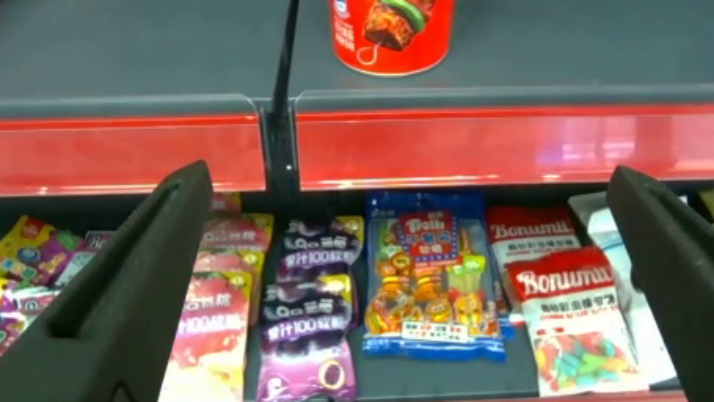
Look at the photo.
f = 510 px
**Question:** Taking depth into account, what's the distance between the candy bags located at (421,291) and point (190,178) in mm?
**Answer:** 473 millimetres

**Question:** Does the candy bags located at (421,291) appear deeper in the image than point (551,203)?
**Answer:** nope

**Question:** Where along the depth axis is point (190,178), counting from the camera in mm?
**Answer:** 116 millimetres

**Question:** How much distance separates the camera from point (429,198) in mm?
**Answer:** 655 millimetres

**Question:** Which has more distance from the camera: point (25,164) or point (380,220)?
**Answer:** point (380,220)

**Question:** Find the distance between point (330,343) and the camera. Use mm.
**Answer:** 532 millimetres

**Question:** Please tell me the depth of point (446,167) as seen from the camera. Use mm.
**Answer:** 239 millimetres

